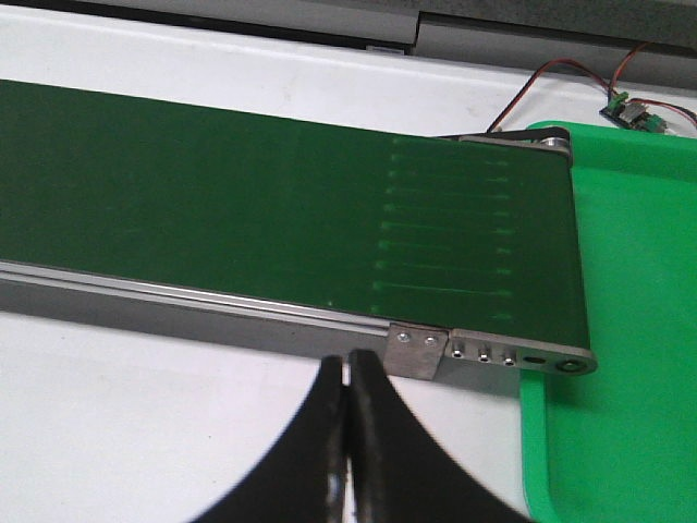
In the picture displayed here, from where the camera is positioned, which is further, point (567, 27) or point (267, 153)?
point (567, 27)

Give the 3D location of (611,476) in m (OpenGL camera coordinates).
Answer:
(0.156, -0.133, -0.317)

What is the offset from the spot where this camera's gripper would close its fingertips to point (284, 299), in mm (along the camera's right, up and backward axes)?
(-37, 4, -187)

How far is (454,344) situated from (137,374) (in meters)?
0.201

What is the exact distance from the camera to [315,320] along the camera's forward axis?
305 mm

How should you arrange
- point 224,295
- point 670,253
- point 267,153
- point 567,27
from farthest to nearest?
point 567,27 > point 670,253 > point 267,153 > point 224,295

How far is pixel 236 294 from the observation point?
303 millimetres

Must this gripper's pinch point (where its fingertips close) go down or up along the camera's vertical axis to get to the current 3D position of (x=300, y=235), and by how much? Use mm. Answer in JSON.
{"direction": "up", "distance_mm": 40}

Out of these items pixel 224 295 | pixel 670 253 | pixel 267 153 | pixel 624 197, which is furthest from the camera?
pixel 624 197

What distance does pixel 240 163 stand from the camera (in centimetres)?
35.7

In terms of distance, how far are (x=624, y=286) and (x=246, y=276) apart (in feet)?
0.896

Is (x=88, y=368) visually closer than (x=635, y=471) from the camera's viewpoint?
No

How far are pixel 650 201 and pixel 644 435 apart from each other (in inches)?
7.86

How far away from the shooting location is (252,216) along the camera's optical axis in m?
0.334

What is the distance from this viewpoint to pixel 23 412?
0.328 metres

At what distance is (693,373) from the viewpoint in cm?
35.5

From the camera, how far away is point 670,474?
0.318 meters

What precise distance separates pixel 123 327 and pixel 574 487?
29.8cm

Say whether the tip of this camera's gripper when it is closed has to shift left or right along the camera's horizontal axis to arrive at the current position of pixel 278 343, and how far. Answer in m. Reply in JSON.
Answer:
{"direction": "left", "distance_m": 0.046}

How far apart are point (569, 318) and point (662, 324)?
0.122 metres

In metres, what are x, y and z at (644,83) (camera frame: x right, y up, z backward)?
(0.294, 0.163, -0.532)

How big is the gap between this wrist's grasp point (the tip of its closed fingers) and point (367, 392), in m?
0.025

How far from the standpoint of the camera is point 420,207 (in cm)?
34.4

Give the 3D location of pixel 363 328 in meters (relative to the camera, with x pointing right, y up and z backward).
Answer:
(0.010, -0.045, -0.305)

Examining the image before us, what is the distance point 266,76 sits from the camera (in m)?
0.516

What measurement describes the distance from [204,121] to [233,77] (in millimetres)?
154

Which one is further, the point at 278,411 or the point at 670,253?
the point at 670,253
